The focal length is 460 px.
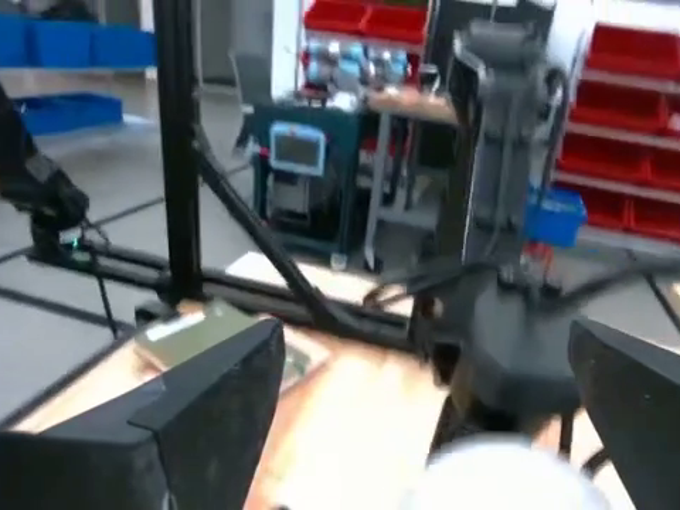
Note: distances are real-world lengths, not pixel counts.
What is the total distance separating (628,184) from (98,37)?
3.74m

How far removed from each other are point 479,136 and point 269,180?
2358 millimetres

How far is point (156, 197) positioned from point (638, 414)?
3406mm

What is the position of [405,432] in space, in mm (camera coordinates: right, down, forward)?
(72, 191, 485)

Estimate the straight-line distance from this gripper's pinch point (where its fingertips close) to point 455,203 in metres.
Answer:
0.25

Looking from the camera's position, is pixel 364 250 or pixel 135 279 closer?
pixel 135 279

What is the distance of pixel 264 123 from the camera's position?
245.5cm

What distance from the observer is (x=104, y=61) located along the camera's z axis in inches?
137.01

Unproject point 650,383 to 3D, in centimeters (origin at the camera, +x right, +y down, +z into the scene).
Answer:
(5.4, 2.2, 7.3)

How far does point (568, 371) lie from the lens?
0.621 feet

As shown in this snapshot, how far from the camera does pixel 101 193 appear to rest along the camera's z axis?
3130 millimetres

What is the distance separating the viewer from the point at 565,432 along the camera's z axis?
0.49 m

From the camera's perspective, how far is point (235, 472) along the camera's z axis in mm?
82

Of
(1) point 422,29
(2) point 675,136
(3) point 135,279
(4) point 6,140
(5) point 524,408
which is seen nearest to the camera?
(5) point 524,408

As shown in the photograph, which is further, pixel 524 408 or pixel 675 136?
pixel 675 136

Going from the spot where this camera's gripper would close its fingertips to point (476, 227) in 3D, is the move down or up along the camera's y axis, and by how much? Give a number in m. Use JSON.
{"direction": "up", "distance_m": 0.038}

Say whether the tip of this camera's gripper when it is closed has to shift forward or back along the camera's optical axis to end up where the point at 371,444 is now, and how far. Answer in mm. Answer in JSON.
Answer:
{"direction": "forward", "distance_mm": 362}

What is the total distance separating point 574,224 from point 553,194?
0.29 metres

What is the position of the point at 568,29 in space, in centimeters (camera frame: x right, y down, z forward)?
(153.9, -152.2, 291.1)

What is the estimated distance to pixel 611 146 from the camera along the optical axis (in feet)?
8.95

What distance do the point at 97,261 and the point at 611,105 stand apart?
9.668 feet

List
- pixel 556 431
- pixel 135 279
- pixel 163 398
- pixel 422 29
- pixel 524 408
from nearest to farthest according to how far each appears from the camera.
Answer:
1. pixel 163 398
2. pixel 524 408
3. pixel 556 431
4. pixel 135 279
5. pixel 422 29

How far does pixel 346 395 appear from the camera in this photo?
0.53 metres

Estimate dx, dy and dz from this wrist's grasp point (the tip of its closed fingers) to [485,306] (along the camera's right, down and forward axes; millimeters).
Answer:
(52, 7, 117)

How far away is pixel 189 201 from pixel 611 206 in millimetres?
2965

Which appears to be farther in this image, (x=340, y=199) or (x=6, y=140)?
(x=340, y=199)

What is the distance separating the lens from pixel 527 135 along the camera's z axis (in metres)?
0.30
